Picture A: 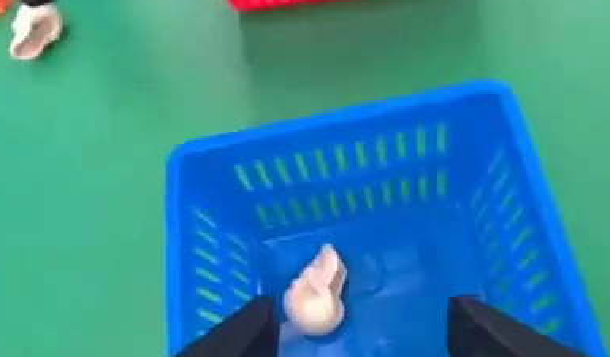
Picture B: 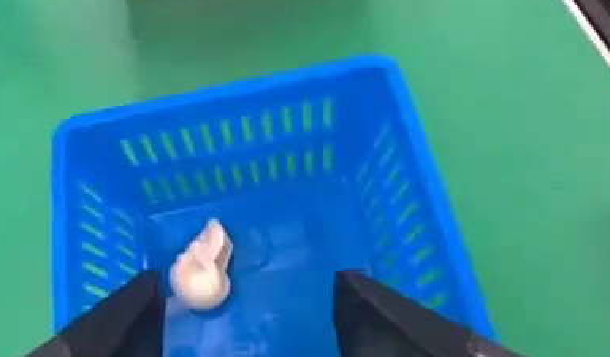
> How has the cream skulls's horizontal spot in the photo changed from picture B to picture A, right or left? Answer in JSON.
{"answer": "right"}
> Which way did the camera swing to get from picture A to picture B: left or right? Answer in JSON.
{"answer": "right"}
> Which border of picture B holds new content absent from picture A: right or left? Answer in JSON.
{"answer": "right"}
